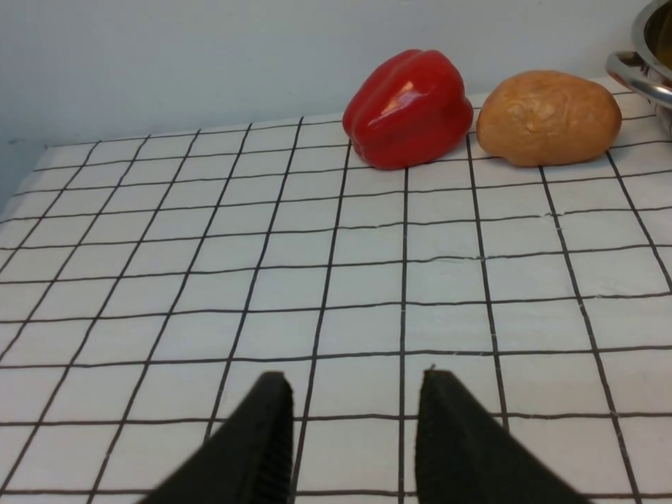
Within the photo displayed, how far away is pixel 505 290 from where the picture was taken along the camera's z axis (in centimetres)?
34.2

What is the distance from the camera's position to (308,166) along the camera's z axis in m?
0.483

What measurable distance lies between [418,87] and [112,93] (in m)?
0.282

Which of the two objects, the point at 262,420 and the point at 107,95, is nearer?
the point at 262,420

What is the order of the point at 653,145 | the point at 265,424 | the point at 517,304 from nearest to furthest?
the point at 265,424 < the point at 517,304 < the point at 653,145

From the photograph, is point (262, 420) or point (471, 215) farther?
point (471, 215)

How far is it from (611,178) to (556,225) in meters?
0.061

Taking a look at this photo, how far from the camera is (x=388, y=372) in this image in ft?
1.018

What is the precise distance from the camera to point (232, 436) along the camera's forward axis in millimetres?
90

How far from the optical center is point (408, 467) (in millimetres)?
267

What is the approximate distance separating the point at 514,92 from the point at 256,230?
0.192 meters

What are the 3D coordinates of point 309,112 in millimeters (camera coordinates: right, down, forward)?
(-24, -124, 562)

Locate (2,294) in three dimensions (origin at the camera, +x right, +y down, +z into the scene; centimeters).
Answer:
(-21.5, 2.7, 41.1)

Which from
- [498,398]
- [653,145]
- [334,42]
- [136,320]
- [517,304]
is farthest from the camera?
[334,42]

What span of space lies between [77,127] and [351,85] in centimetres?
25.2

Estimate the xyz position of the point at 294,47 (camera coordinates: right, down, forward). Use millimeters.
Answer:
(-34, -169, 525)

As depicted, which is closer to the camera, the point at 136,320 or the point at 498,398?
the point at 498,398

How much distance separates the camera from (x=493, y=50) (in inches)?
20.50

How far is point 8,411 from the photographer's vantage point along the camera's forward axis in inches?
12.93

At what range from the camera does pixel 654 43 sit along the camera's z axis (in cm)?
43.0

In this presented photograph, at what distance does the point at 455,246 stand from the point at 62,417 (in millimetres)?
234

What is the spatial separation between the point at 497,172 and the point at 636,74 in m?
0.110

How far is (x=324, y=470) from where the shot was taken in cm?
27.2
